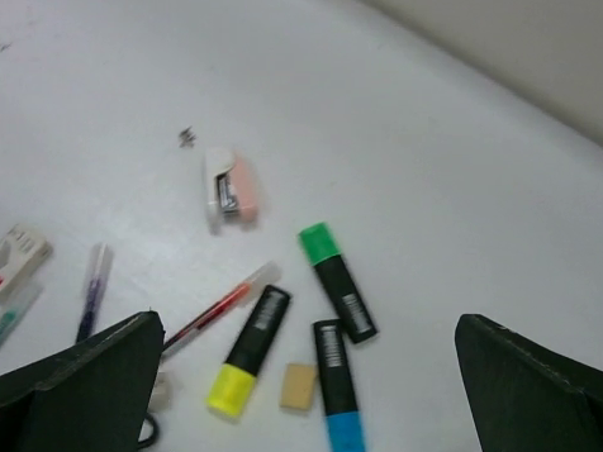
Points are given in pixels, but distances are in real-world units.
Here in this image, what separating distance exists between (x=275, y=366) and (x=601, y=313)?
11.75 inches

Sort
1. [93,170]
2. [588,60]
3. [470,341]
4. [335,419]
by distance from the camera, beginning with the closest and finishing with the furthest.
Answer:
[470,341], [335,419], [93,170], [588,60]

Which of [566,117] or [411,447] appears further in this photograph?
[566,117]

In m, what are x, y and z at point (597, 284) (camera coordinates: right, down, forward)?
(0.274, 0.054, 0.454)

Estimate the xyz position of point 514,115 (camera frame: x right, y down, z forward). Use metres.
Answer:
(0.223, -0.115, 0.524)

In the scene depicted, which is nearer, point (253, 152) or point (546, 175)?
point (253, 152)

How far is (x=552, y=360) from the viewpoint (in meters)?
0.099

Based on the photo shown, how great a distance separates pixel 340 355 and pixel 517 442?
0.943 ft

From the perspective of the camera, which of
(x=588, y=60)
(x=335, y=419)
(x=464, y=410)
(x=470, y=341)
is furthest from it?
(x=588, y=60)

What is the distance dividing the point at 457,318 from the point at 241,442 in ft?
0.674

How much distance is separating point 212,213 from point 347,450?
8.26 inches

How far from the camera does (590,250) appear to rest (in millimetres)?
468

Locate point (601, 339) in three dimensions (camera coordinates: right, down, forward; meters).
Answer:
(0.265, 0.101, 0.431)

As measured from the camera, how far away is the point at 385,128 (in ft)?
1.624

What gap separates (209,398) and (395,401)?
0.144 meters

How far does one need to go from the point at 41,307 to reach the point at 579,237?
1.569 feet

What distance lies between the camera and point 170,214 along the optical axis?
0.427 meters

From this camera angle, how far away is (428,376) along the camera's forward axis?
1.302 feet

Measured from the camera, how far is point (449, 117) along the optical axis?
512mm

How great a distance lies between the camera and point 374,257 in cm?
43.5

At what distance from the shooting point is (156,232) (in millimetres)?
418

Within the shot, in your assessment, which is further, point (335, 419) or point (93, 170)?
point (93, 170)

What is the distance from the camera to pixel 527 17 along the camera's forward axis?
47.1cm
